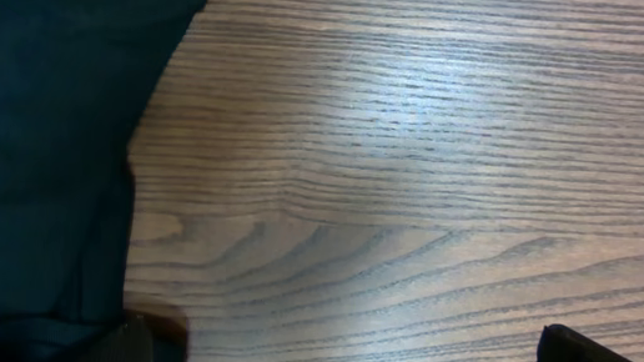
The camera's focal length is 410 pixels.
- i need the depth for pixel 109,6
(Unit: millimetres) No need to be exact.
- 172mm
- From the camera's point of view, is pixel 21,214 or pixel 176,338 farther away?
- pixel 176,338
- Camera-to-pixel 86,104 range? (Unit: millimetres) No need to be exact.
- 180mm
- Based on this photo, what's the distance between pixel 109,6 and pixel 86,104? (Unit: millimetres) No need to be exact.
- 41mm
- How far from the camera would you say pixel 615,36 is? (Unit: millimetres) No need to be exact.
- 180mm
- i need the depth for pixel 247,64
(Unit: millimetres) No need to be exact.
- 186mm
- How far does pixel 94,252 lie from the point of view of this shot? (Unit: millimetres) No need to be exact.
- 193mm
